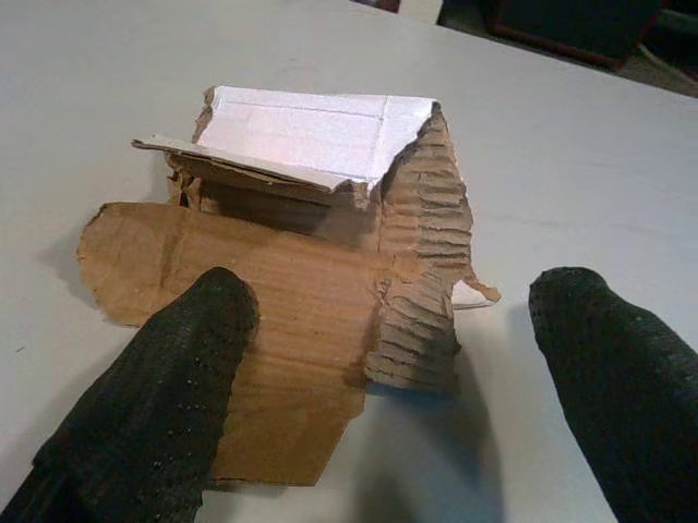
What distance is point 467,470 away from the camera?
3.93 inches

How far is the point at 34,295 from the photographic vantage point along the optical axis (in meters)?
0.111

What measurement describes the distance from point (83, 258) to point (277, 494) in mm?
73

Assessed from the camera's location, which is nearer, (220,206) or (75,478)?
(75,478)

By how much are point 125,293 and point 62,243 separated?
32 millimetres

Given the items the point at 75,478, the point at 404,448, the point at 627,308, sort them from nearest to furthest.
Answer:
the point at 75,478, the point at 627,308, the point at 404,448

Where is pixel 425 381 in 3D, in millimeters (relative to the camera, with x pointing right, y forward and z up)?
(18, 105, -29)

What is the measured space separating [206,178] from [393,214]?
2.03 inches

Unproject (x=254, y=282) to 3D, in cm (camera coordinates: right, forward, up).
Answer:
(-2.4, 11.1, -0.5)

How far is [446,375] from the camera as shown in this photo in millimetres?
109

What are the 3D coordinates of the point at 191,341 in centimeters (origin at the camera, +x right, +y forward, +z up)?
(-2.5, 6.9, -1.2)

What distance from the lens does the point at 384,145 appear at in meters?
0.116

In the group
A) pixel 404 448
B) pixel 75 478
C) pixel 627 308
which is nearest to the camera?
pixel 75 478

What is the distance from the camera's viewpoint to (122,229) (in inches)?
4.42

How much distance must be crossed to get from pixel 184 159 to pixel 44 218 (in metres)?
0.049

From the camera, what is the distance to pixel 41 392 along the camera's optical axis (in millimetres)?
97

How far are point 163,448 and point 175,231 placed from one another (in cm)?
6.5

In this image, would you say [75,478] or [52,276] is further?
[52,276]

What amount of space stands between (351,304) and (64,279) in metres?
0.077

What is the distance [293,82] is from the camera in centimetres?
20.5

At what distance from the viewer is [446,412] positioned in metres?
0.110

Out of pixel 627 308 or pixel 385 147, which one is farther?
pixel 385 147

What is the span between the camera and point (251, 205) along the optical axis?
0.123 m
